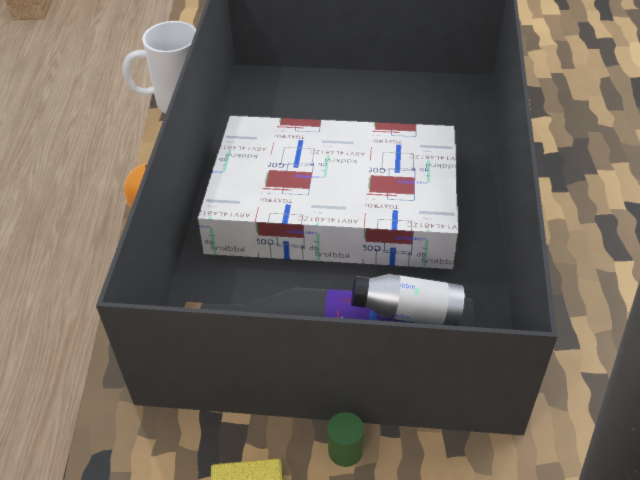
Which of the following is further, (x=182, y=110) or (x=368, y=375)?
(x=182, y=110)

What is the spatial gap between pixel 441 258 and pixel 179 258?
313 mm

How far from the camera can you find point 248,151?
991 millimetres

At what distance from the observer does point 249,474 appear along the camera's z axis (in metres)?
0.739

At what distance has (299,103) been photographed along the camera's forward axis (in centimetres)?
115.2

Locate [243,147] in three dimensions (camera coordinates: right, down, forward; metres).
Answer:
(-0.096, -0.116, 0.997)

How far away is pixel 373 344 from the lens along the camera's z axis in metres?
0.701

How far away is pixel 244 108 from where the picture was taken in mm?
1148

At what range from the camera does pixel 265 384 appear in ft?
2.525

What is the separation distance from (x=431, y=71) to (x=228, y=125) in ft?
1.134

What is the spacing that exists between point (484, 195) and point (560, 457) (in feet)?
1.190

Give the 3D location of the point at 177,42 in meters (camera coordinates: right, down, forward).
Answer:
(-0.204, -0.283, 1.137)

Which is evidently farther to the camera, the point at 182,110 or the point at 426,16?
the point at 426,16

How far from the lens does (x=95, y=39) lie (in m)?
2.349

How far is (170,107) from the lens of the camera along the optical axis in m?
0.886

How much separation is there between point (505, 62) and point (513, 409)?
504 mm

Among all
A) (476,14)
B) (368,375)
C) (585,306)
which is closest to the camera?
(368,375)
